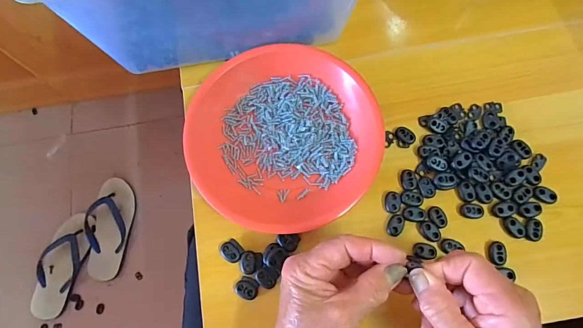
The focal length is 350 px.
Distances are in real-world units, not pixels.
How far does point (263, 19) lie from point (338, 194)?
0.604ft

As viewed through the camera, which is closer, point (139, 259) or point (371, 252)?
point (371, 252)

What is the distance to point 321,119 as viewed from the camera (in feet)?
1.23

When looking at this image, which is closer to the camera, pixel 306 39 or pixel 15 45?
pixel 306 39

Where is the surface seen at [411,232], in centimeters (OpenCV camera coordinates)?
(11.9, 6.7, 34.8)

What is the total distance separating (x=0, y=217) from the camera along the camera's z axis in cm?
85.1

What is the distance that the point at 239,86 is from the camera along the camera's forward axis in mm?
384

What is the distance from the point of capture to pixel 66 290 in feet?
2.58

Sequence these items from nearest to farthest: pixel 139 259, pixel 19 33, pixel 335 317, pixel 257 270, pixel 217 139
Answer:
pixel 335 317 → pixel 257 270 → pixel 217 139 → pixel 19 33 → pixel 139 259

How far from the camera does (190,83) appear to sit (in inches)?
16.03

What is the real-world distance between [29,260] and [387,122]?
0.89 m

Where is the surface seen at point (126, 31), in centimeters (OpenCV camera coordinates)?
(-15.3, -12.2, 32.3)

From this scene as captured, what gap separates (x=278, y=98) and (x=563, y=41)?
0.34 m

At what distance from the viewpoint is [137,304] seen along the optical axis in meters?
0.80

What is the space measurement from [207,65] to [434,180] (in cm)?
28.4

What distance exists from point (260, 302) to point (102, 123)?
784mm

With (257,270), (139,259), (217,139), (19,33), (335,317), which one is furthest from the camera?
(139,259)

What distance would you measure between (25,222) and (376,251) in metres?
0.92

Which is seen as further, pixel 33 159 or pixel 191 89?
pixel 33 159

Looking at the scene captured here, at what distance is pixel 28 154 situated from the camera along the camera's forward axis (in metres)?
0.89

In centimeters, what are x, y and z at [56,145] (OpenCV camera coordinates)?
(-60.0, -4.7, 88.8)

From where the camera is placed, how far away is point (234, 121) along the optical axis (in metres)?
0.38

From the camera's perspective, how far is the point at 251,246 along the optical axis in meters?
0.35
